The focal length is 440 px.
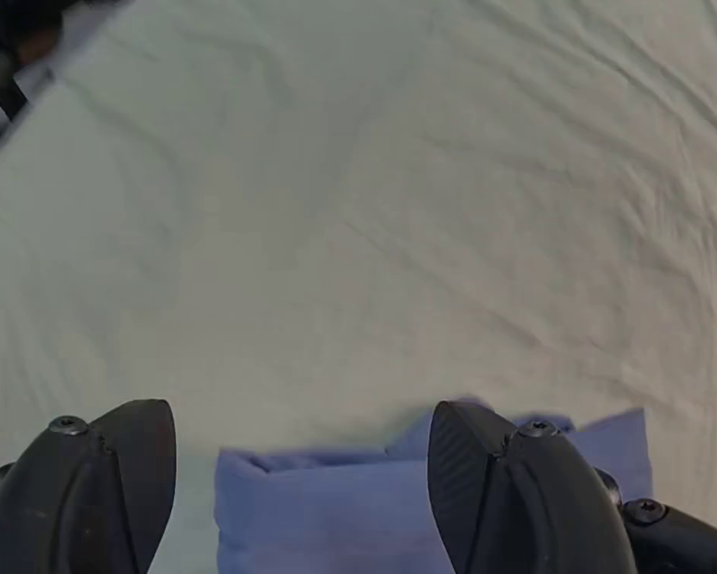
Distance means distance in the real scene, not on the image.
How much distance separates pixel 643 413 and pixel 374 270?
207 millimetres

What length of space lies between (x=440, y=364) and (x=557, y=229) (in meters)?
0.14

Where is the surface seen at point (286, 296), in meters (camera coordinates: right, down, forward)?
(-0.048, 0.007, 0.291)

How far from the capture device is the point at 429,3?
1.389 ft

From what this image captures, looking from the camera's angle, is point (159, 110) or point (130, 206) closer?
point (130, 206)

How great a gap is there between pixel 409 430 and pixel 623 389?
0.14 metres

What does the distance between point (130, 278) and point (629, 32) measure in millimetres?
587

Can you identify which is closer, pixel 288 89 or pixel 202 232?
pixel 202 232

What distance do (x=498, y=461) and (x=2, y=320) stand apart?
369mm

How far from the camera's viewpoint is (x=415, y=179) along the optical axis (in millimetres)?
326

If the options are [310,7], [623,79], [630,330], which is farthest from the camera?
[310,7]

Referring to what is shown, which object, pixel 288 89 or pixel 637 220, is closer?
pixel 637 220

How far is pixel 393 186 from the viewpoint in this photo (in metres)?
0.32

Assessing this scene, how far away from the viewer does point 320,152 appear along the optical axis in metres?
0.34

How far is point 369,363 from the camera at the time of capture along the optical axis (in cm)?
27.3

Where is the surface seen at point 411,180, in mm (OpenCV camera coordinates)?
(41, -80, 325)

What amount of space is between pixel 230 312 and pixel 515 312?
0.19m

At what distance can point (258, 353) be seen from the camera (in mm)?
275

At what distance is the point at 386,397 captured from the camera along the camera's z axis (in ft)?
0.86

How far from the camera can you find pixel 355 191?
32.4cm

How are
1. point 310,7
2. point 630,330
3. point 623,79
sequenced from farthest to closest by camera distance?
point 310,7
point 623,79
point 630,330

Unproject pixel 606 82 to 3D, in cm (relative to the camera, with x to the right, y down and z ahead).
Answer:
(25.7, -19.1, 36.3)

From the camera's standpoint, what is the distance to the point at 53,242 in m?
0.31
